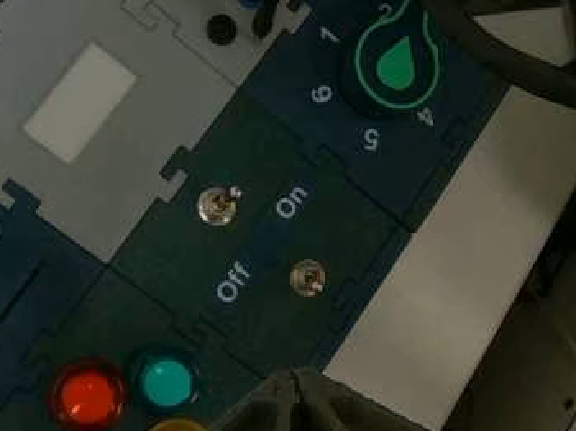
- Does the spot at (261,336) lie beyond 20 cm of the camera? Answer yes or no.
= yes
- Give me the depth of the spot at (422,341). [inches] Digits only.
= 18
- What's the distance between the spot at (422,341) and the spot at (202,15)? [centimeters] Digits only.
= 24
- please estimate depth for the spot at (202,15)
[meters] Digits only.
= 0.33
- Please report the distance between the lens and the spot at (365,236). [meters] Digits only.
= 0.34
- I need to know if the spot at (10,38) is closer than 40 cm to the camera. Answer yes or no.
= yes
